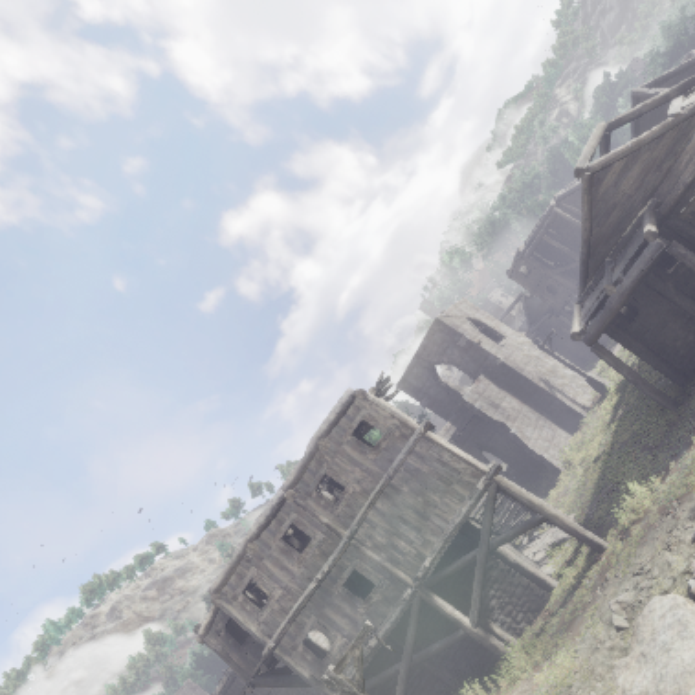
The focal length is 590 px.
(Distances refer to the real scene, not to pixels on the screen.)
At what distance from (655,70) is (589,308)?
44.4m

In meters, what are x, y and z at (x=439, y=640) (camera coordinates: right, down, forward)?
(3.14, 10.00, 18.68)

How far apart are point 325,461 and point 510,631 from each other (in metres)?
9.28

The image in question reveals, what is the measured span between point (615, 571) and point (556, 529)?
8.60 meters

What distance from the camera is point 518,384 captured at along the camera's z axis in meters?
36.5

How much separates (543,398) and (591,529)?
16033 mm

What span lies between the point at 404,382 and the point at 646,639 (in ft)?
94.9

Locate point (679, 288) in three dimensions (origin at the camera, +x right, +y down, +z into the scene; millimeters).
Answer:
(12258, -2087, 20877)

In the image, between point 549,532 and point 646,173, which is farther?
point 549,532

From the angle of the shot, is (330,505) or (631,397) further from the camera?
(631,397)

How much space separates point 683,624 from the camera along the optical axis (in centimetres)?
1062

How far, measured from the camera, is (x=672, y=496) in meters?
15.9

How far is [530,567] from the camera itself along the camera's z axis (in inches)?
804

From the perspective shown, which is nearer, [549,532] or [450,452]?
[450,452]

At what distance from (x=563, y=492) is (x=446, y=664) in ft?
41.9

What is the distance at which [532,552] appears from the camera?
78.6 ft

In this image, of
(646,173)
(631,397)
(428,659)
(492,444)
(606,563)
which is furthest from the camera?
(492,444)

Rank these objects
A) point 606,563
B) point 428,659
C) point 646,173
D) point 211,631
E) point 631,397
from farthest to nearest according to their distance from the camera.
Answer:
point 631,397, point 211,631, point 646,173, point 428,659, point 606,563

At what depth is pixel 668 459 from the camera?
59.2 feet

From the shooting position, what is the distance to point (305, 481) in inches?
817

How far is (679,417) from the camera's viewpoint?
2011 cm

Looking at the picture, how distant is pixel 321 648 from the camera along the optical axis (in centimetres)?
2215

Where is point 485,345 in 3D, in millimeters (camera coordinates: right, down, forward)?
(9022, 48, 37441)
